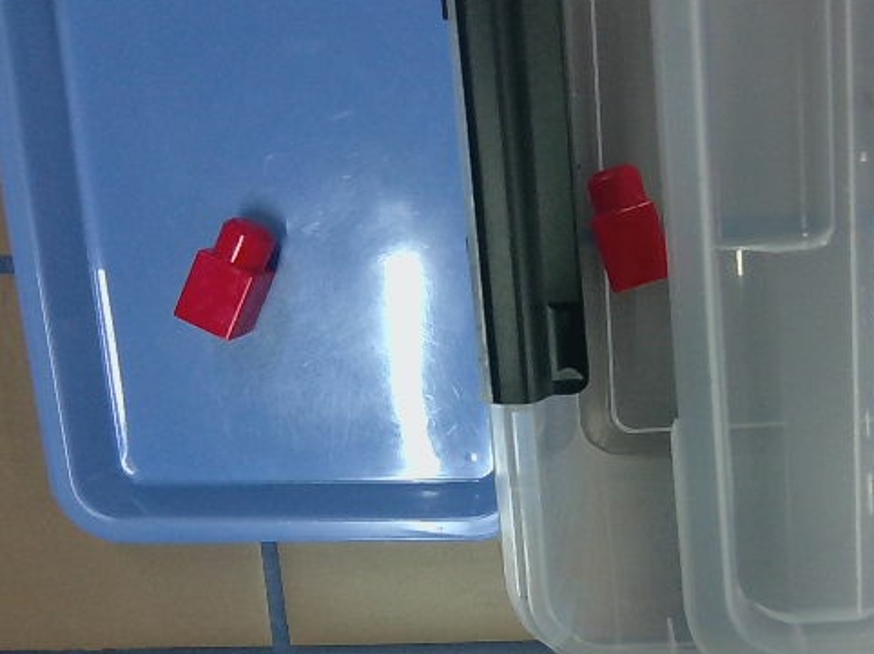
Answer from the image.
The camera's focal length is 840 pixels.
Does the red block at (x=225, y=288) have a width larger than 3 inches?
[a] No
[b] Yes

a

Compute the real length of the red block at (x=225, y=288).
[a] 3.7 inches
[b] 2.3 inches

b

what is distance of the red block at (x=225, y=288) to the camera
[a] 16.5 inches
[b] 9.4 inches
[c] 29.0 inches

a

